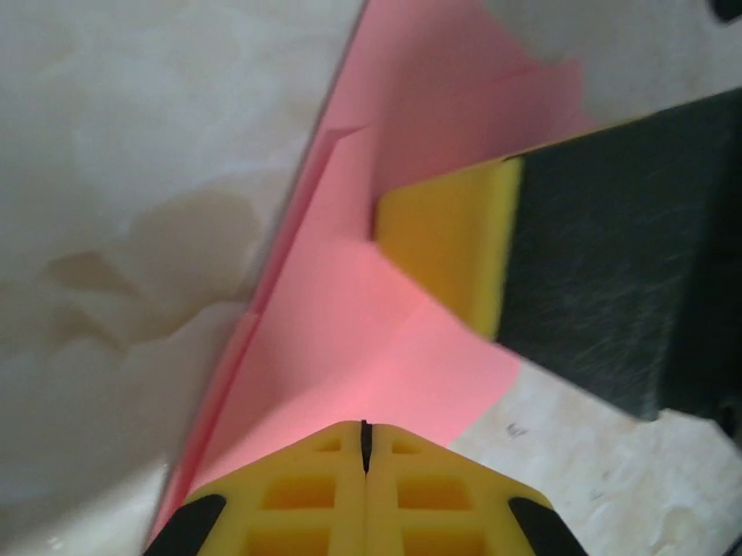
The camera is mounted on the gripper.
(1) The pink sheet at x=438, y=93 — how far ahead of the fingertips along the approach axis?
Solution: The forward offset of the pink sheet at x=438, y=93 from the gripper's fingertips along the tool axis is 62 mm.
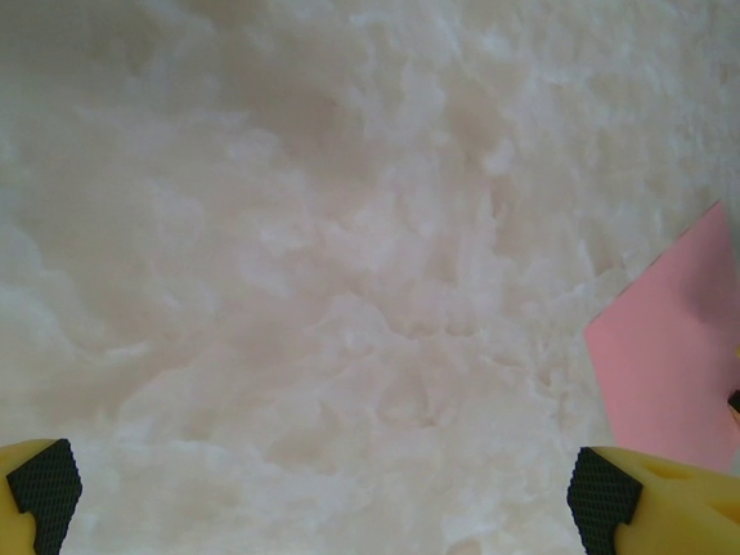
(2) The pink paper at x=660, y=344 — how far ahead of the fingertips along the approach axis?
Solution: The forward offset of the pink paper at x=660, y=344 from the gripper's fingertips along the tool axis is 222 mm.
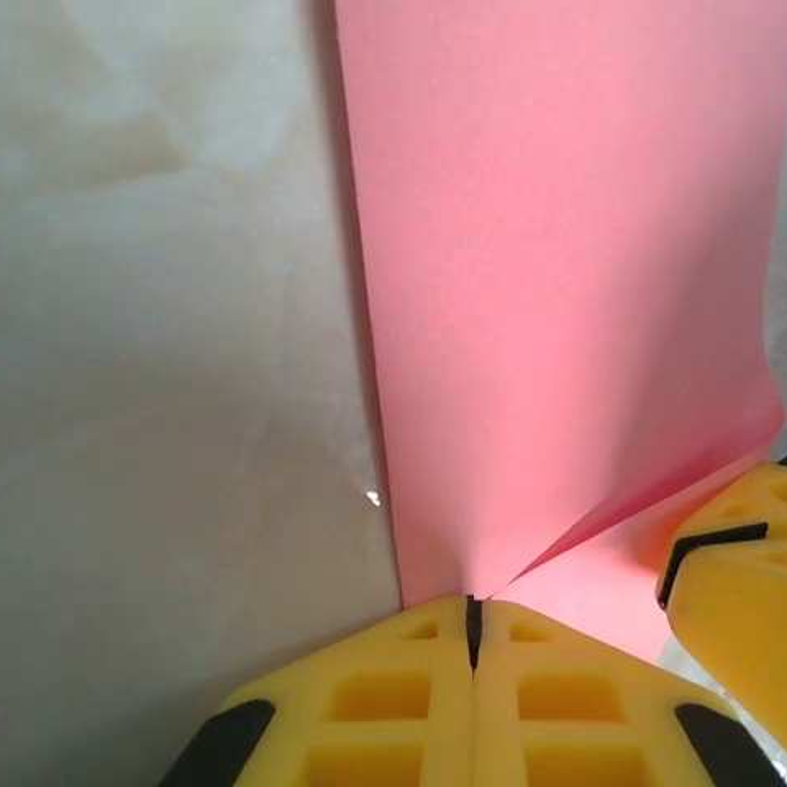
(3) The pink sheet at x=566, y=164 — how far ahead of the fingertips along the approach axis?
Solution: The forward offset of the pink sheet at x=566, y=164 from the gripper's fingertips along the tool axis is 23 mm.
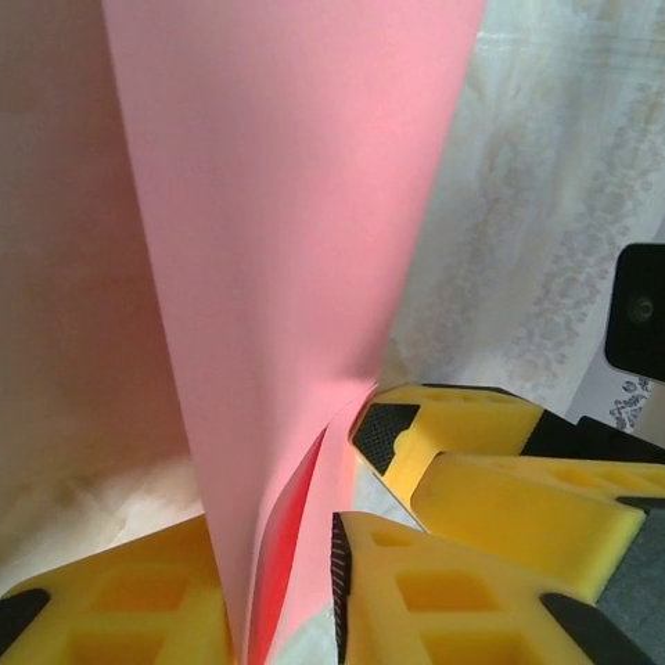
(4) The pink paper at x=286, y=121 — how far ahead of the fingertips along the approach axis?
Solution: The forward offset of the pink paper at x=286, y=121 from the gripper's fingertips along the tool axis is 24 mm.
